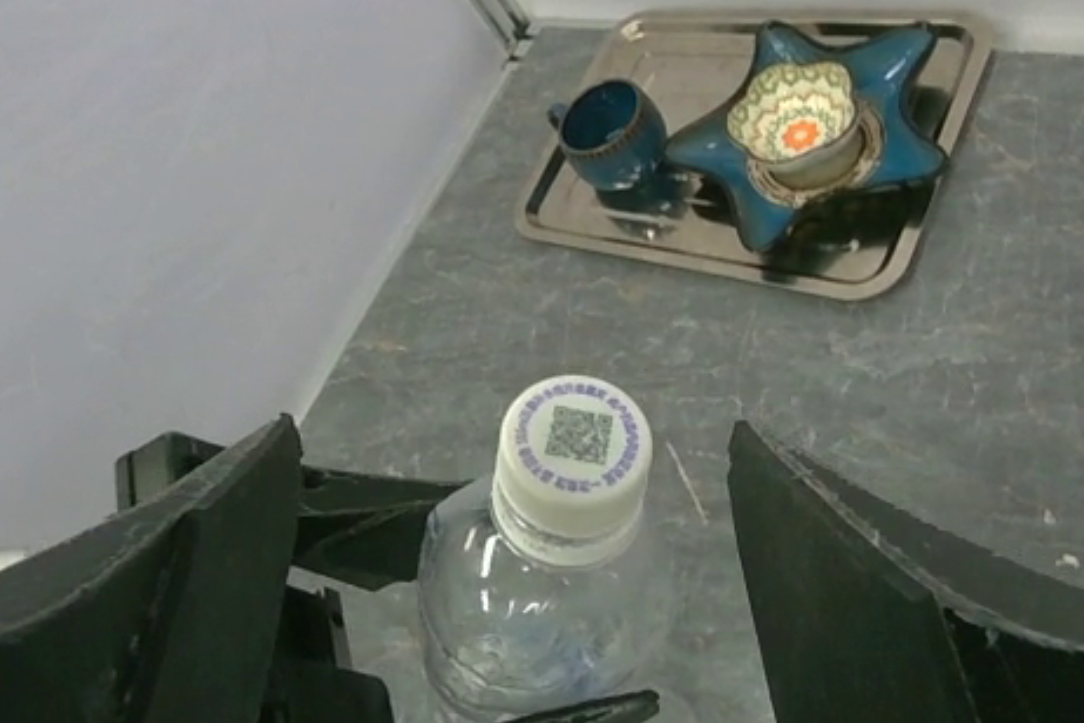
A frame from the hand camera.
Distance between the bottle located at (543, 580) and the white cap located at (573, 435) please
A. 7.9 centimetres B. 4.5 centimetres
B
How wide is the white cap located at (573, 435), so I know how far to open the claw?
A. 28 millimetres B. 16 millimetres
A
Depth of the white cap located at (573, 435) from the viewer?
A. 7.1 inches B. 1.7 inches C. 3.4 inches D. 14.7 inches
A
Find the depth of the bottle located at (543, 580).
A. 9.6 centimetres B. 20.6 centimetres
B
